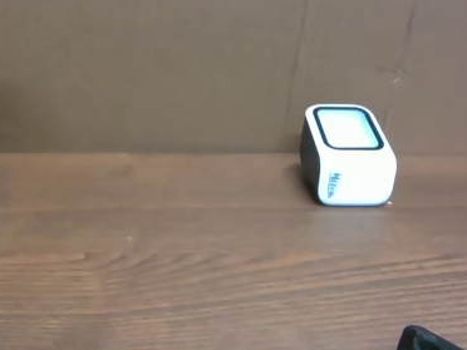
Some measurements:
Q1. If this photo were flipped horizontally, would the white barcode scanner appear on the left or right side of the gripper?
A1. left

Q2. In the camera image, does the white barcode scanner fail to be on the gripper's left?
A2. yes

